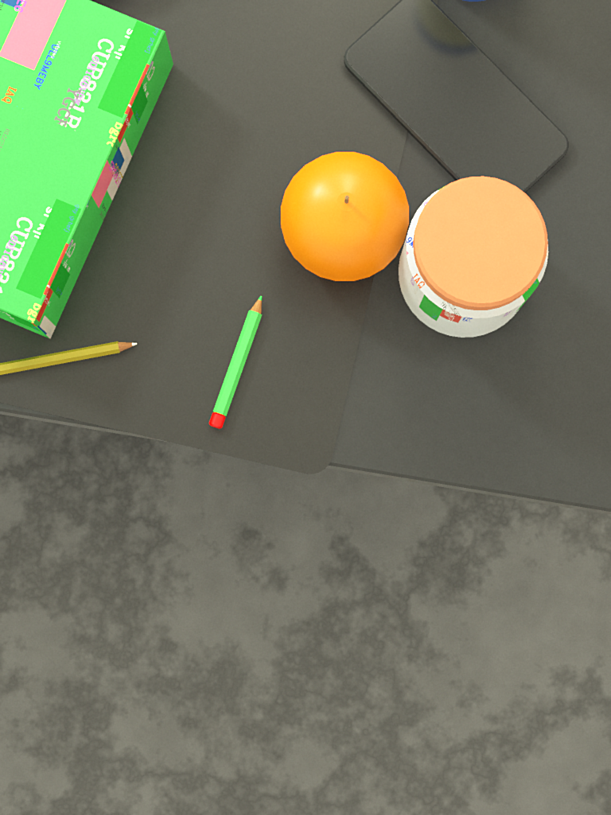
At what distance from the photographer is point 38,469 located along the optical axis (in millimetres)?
1583

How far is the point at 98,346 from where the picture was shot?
93.1cm

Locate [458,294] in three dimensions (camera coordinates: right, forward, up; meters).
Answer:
(0.090, 0.845, 0.066)

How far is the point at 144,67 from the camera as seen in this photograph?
897 millimetres

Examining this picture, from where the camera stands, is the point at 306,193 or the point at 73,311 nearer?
the point at 306,193

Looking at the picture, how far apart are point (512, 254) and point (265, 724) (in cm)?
84.4

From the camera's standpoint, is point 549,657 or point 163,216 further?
point 549,657

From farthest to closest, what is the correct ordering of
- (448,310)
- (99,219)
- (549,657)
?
1. (549,657)
2. (99,219)
3. (448,310)

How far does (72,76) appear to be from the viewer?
0.896 metres

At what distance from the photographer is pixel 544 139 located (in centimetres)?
94.6

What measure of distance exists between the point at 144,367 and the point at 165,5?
0.808 feet

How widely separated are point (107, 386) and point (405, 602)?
2.338ft

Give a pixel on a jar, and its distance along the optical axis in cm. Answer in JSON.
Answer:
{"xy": [472, 256], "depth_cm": 84.7}

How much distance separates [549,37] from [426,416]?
270mm

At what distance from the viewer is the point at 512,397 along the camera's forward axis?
0.935m

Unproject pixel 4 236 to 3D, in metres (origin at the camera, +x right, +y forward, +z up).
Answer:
(-0.186, 0.884, 0.105)

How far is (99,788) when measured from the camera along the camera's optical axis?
1544 millimetres

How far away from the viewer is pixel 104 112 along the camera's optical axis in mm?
893
